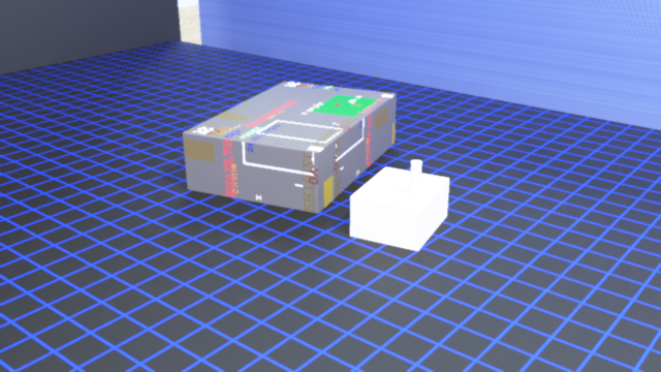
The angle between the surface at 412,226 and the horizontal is 90°.
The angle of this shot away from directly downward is 67°.
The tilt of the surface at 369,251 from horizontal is 0°.
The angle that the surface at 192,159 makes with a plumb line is 0°.
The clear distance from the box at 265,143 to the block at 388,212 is 4.5 cm.
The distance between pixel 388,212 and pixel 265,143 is 14.1 cm.
